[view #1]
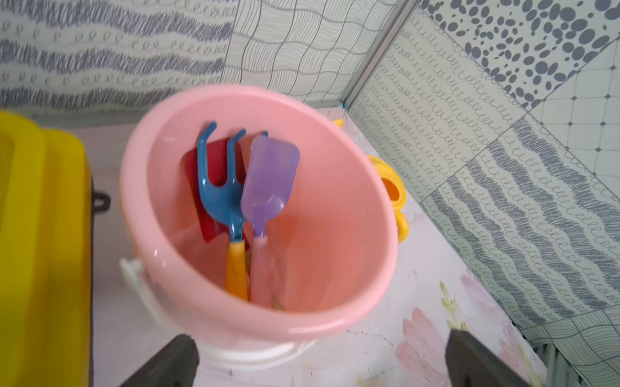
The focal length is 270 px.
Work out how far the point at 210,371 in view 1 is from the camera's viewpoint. 27.3 cm
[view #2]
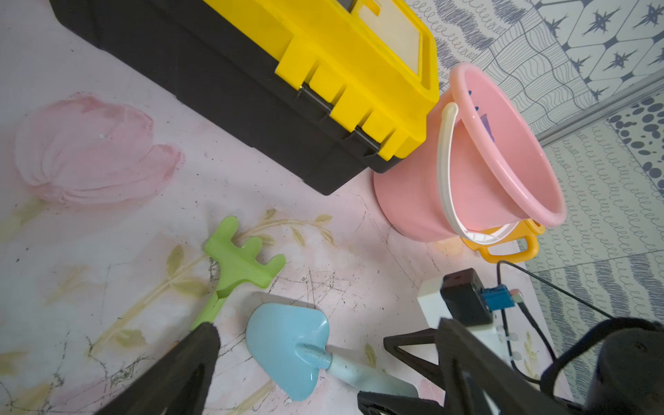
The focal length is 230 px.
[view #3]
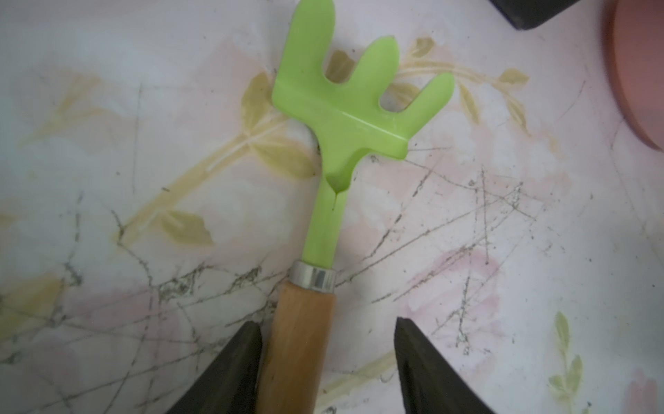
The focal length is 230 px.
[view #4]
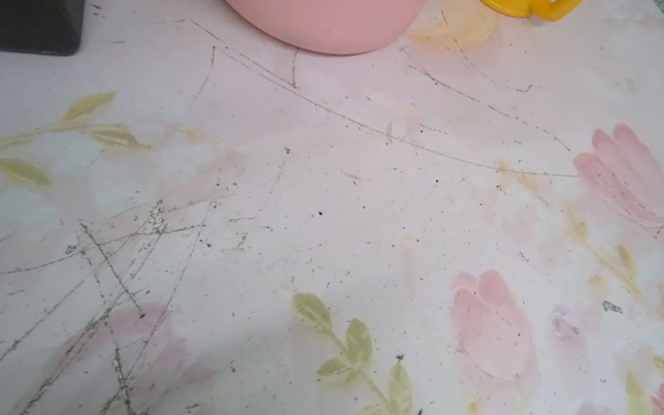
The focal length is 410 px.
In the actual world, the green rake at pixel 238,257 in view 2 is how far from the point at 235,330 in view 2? 6.1 cm
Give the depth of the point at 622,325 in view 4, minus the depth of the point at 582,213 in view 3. 8.3 cm
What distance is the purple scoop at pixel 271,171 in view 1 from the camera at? 28.2 cm
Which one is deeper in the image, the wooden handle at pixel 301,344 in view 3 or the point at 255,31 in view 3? the point at 255,31 in view 3
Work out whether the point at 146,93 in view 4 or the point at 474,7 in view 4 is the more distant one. the point at 474,7 in view 4
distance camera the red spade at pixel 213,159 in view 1 26.2 cm
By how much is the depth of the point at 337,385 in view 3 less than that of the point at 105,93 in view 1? 27.7 cm
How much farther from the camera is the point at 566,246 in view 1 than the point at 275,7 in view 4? 22.2 cm
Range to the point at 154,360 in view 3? 8.4 cm
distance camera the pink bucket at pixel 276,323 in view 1 14.8 cm
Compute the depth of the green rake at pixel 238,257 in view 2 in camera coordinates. 22.5 cm
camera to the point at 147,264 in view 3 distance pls 8.7 cm
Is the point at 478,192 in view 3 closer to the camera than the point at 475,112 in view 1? yes
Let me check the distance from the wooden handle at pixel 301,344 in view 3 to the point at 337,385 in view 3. 4.2 cm
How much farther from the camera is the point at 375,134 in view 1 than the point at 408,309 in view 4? 51.4 cm
